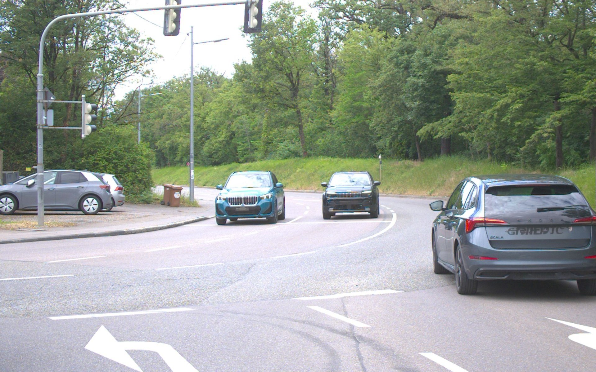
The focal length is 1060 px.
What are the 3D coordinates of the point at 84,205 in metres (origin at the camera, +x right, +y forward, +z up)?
(-7.17, 36.03, -0.80)

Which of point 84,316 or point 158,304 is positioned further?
point 158,304

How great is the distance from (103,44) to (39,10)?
4.02m

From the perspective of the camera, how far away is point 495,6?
47.8 metres

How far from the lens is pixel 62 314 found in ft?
36.1

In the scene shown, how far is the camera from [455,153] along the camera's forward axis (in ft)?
235

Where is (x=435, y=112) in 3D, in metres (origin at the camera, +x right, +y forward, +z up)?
(8.91, 68.02, 4.42)

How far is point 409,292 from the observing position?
1337 cm

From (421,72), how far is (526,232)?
5727 cm

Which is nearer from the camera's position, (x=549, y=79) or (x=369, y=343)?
(x=369, y=343)

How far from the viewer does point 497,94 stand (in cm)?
4817

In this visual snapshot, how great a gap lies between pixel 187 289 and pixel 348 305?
8.68 feet

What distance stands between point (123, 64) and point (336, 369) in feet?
139

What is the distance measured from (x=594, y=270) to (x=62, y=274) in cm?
762

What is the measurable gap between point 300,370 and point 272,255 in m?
11.4

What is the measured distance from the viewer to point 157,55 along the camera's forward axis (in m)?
48.7

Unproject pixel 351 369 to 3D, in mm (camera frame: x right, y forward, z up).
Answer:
(414, 7935, -1394)

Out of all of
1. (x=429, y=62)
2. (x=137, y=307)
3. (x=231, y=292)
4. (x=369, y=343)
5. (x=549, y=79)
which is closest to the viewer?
(x=369, y=343)

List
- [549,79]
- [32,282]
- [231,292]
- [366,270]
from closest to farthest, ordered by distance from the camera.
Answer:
[231,292]
[32,282]
[366,270]
[549,79]

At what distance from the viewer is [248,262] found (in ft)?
58.4

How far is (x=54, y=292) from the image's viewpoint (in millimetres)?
12932

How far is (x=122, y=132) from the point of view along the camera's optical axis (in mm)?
46826

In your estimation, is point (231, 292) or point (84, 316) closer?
point (84, 316)
